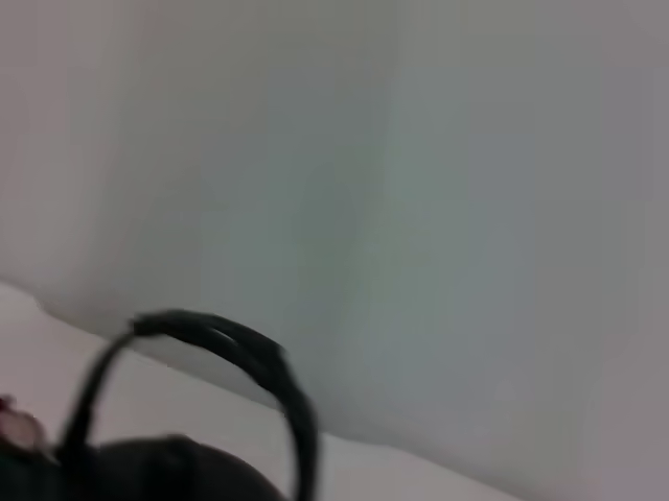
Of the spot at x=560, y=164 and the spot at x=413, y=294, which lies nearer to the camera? The spot at x=560, y=164
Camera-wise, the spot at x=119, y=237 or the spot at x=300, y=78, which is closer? The spot at x=300, y=78
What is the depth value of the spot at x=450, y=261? 0.493 meters
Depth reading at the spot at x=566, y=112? 0.436 meters
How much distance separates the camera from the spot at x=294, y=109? 0.537 meters
